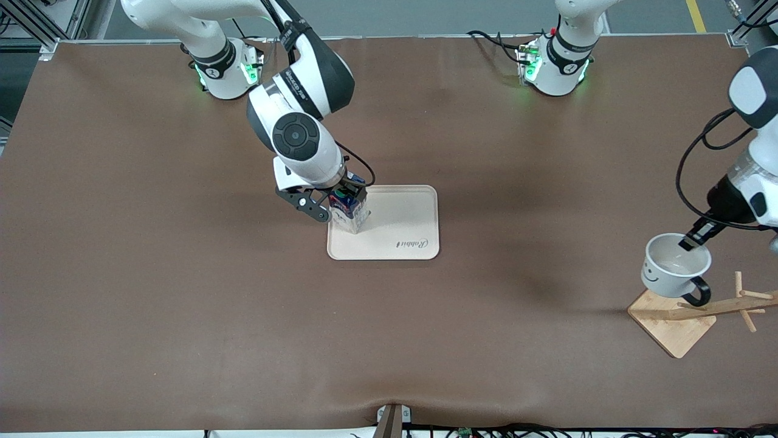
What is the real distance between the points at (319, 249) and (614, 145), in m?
0.923
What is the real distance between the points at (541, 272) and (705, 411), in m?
0.476
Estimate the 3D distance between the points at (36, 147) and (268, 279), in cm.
86.5
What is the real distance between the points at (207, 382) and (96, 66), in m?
1.115
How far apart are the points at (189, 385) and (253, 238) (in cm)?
39.5
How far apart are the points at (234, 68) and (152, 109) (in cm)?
32.1
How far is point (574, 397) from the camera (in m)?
0.962
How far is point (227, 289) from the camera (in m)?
1.073
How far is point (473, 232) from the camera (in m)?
1.109
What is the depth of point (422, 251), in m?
1.090
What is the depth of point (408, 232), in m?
1.113
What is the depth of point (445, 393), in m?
0.959
